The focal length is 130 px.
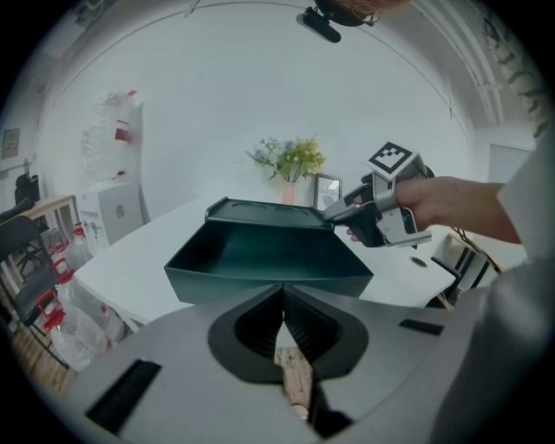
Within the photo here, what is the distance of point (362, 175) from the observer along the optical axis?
0.657 meters

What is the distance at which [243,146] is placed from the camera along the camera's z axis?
55.3cm

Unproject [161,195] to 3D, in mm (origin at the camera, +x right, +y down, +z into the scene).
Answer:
(-650, -139, 574)

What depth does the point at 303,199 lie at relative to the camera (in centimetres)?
67.3

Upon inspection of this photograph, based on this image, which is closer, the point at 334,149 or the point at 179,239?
the point at 179,239

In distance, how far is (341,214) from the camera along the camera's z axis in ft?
0.714

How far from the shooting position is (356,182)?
66.8 centimetres

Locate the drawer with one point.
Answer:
[261, 256]

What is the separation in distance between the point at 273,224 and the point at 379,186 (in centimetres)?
17.7

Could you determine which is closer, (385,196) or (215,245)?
(385,196)

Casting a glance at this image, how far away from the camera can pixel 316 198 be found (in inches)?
24.75

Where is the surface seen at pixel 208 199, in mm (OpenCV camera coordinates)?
(-353, -108, 603)

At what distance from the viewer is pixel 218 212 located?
0.238m

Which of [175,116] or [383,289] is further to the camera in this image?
[175,116]

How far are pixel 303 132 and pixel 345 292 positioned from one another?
26.25 inches

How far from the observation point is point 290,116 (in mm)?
526

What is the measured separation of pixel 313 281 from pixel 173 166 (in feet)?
2.590

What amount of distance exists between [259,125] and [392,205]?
0.621 metres
